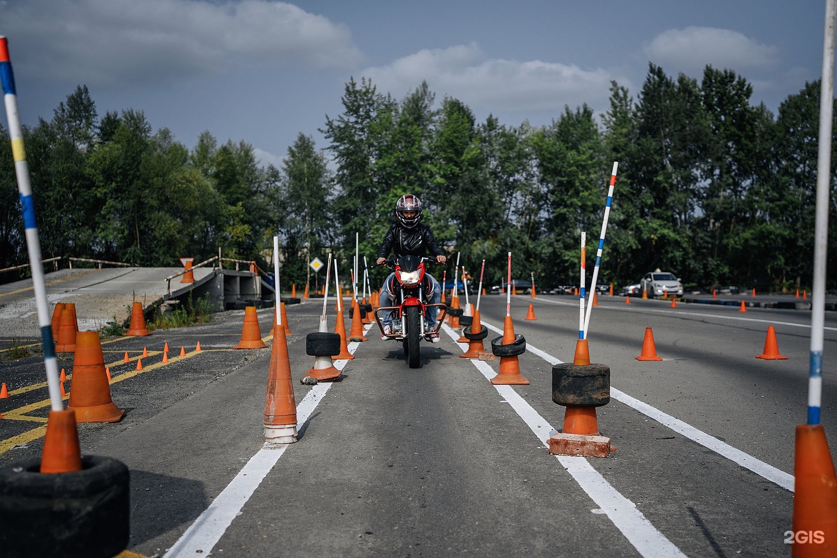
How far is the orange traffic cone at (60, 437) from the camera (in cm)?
309.2
